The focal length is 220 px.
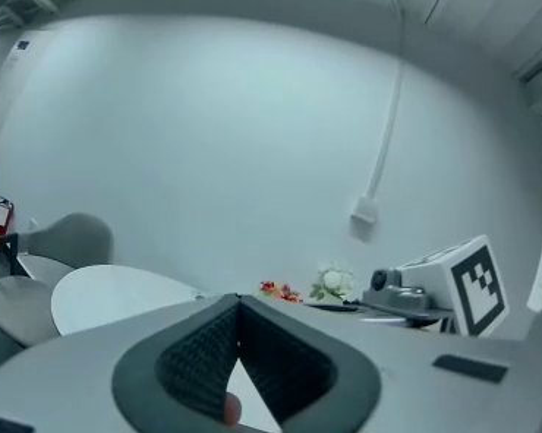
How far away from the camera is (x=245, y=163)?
0.949m

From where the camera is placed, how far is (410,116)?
0.933 m

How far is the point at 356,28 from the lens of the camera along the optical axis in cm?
97.0

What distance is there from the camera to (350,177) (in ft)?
3.051

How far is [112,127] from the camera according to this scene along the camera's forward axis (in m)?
0.997

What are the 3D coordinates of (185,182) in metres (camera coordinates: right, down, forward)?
(-0.392, -0.155, 0.954)

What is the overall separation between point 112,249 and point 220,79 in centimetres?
101.2

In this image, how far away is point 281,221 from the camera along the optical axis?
3.048ft

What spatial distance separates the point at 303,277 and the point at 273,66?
39.88 inches

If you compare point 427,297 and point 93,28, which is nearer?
point 427,297

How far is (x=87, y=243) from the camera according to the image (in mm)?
827

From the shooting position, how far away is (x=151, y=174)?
0.965 metres

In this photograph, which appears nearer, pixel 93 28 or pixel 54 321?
pixel 54 321

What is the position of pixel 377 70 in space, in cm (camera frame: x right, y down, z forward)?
(56.8, -71.5, 95.1)

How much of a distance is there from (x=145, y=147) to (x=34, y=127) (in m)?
1.229

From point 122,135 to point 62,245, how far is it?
2.176 feet

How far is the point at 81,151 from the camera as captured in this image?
39.36 inches

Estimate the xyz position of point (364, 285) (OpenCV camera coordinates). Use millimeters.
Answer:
(387, 292, 905)

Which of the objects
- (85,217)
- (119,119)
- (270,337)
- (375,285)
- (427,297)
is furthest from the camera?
(119,119)

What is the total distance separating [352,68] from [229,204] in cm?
91.6

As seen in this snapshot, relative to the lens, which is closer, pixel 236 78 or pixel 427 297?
pixel 427 297

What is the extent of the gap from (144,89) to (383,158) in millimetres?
1307

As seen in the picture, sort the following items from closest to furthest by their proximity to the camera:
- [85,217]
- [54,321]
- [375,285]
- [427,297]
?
[427,297]
[375,285]
[54,321]
[85,217]
